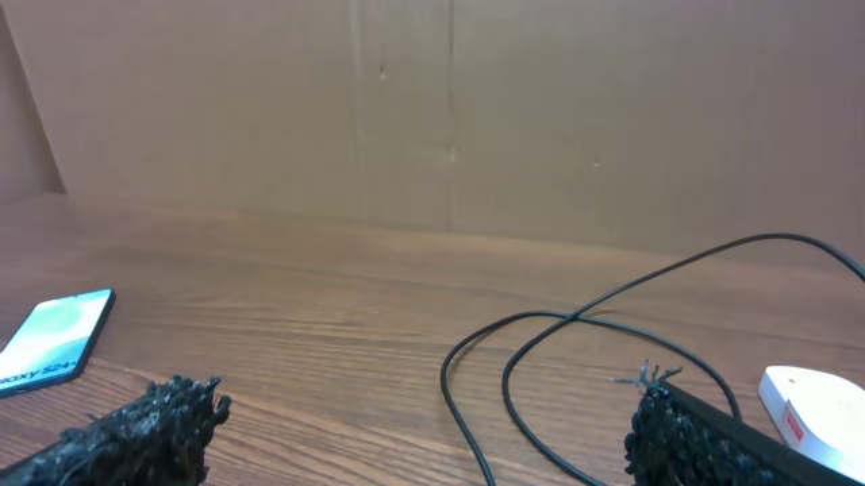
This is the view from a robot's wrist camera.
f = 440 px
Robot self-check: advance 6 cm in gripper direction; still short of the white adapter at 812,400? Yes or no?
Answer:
Yes.
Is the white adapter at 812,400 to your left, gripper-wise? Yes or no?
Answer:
No.
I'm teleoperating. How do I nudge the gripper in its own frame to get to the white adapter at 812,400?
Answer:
26.8 cm right, 15.6 cm down, 16.1 cm forward.
